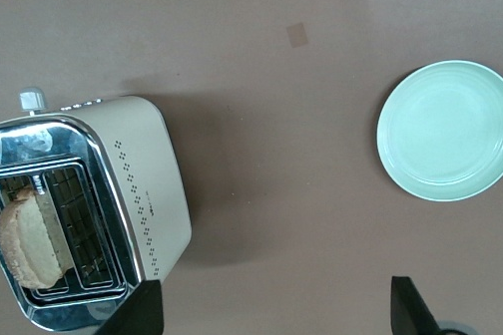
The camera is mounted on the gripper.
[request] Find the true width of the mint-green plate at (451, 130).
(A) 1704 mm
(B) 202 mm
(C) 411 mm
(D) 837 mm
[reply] B
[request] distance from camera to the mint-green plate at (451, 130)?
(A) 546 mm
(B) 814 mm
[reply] A
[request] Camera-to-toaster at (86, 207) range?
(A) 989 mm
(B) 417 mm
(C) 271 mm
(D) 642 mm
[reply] B
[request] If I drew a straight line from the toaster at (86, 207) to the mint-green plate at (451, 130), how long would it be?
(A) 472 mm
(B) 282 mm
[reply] A
